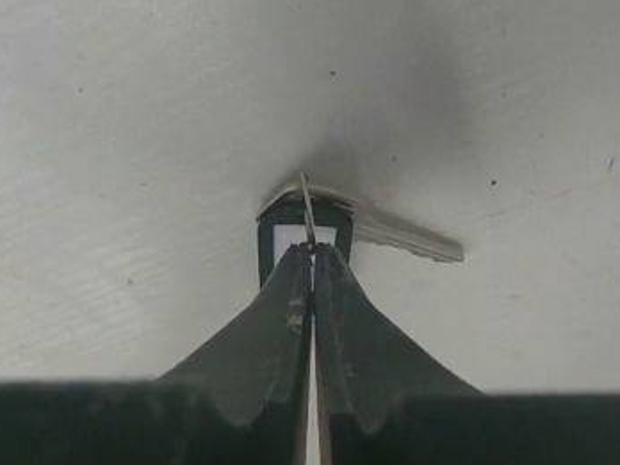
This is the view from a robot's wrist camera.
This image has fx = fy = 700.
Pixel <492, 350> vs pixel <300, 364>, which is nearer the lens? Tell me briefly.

Going with pixel <300, 364>.

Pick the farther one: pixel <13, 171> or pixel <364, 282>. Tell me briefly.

Pixel <364, 282>.

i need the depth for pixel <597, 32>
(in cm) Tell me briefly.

Somewhere near 13.1 cm.

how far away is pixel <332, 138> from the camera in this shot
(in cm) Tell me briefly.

Around 14.9 cm.

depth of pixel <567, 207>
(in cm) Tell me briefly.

Close to 16.5 cm.

